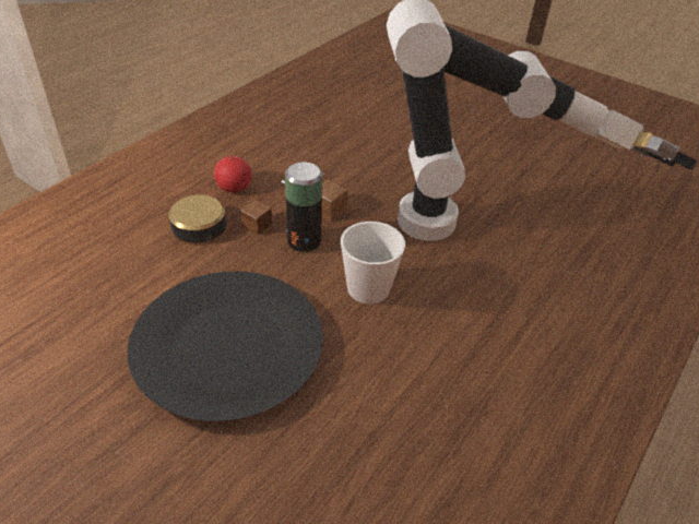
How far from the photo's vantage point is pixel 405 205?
101.3 centimetres

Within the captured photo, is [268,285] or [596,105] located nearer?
[268,285]

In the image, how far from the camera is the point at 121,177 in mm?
1093

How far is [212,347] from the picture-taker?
2.721 ft

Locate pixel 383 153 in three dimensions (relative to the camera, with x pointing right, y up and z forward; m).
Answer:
(0.063, 0.200, 1.181)

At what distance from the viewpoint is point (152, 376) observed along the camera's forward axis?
781mm

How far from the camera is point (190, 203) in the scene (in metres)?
0.994

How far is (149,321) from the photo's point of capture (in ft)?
2.760

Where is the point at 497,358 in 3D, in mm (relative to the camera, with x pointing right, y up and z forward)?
(195, -127, 842)

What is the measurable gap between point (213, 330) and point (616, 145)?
672mm

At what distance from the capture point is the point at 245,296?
89.2 centimetres

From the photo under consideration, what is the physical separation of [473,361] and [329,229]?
321mm

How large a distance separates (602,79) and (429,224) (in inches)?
28.55

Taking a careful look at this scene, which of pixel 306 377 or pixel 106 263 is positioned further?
pixel 106 263

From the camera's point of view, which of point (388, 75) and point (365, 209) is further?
point (388, 75)

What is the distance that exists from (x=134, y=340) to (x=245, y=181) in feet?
1.129

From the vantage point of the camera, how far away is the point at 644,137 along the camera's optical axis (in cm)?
95.5
